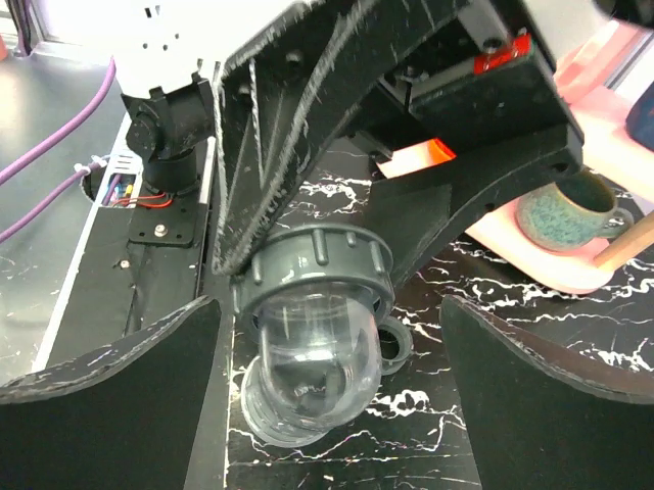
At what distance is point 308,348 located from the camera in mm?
134

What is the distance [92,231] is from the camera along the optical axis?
1.456 feet

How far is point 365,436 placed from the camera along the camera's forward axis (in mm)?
379

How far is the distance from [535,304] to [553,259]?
69 mm

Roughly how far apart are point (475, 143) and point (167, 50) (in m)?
0.32

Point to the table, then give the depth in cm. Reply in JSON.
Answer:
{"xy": [409, 424], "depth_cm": 39.5}

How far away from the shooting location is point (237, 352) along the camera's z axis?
15.83 inches

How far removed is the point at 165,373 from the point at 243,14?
68.1cm

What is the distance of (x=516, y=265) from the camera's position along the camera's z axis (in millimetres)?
538

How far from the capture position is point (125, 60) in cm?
36.3

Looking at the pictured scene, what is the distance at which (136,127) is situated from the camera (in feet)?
1.34

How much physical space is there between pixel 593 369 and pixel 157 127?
0.41m

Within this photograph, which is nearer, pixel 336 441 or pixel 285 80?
pixel 285 80

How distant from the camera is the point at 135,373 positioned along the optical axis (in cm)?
8.6

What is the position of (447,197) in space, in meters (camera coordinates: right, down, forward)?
(0.052, -0.023, 0.178)

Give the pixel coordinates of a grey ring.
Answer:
[391,345]

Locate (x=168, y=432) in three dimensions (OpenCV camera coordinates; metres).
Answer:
(-0.042, 0.047, 0.103)

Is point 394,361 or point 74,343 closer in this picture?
point 74,343

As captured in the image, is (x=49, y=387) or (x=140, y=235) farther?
(x=140, y=235)

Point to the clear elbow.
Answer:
(307, 362)
